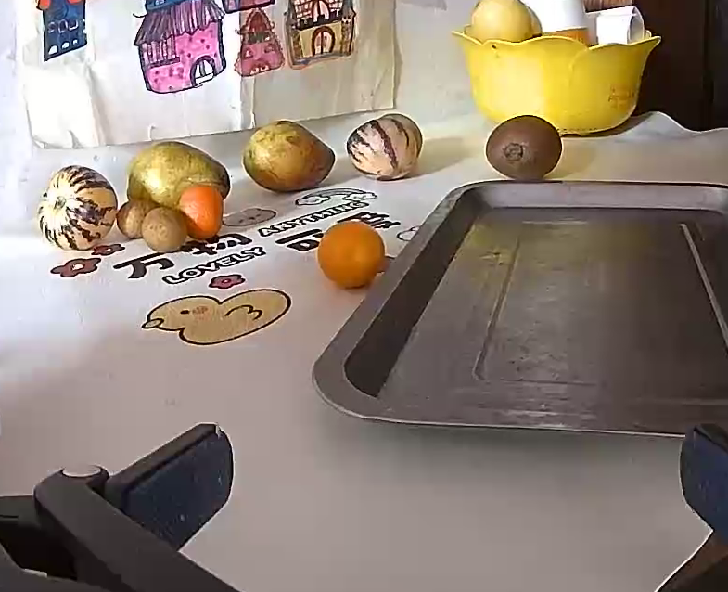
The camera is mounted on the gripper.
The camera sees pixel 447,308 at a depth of 31.6 centimetres.
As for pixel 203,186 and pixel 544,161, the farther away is pixel 544,161.
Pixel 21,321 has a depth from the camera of 32.7 centimetres.
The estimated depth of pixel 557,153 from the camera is 49.7 centimetres.
